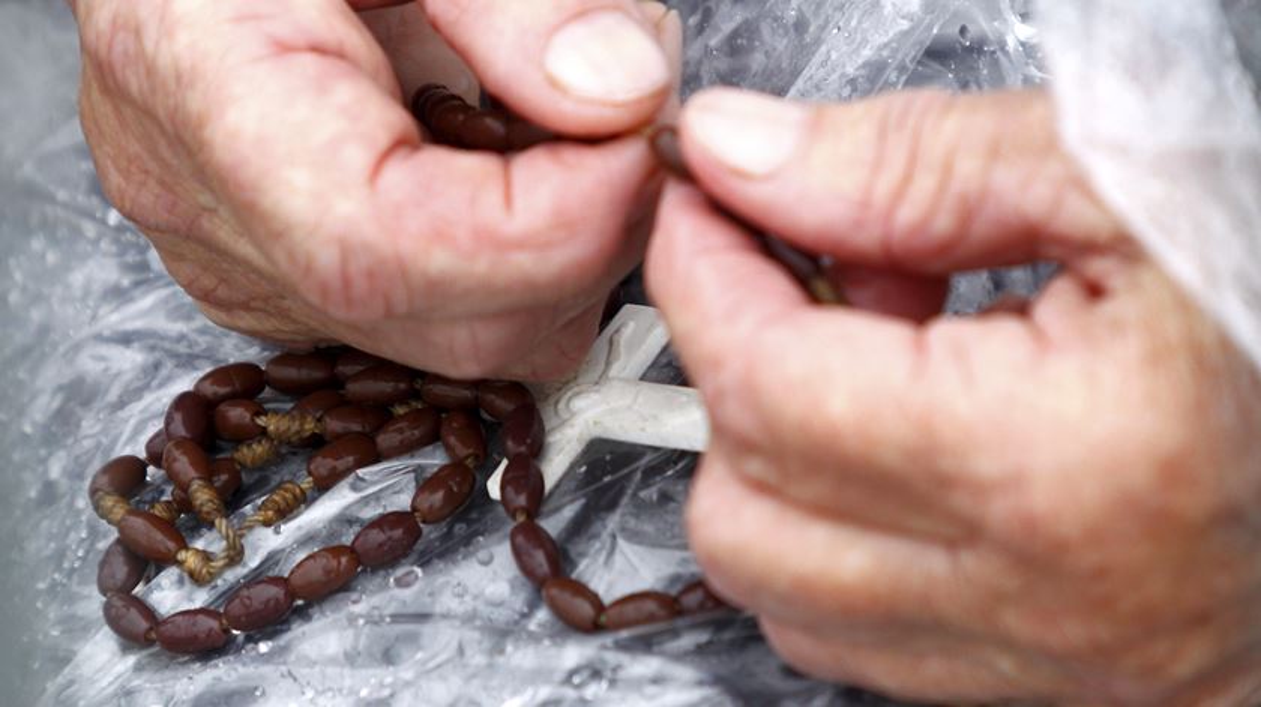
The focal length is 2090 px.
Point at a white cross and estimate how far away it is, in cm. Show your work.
Pixel: (616, 400)
Edges: (487, 484), (668, 341)
Span in the image = √((668 − 487)² + (484 − 341)²) = 231 px
True span ≈ 3.4 cm
Depth = focal length × true span ÷ span in the image = 2090 × 3.4 ÷ 231 = 30.8 cm
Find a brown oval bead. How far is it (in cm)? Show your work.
Pixel: (640, 610)
Edges: (604, 617), (677, 602)
Span in the image = √((677 − 604)² + (617 − 602)²) = 75 px
True span ≈ 1.0 cm
Depth = focal length × true span ÷ span in the image = 2090 × 1.0 ÷ 75 = 27.9 cm
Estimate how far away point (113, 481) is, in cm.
32.3
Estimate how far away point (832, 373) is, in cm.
23.0
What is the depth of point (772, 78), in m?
0.335
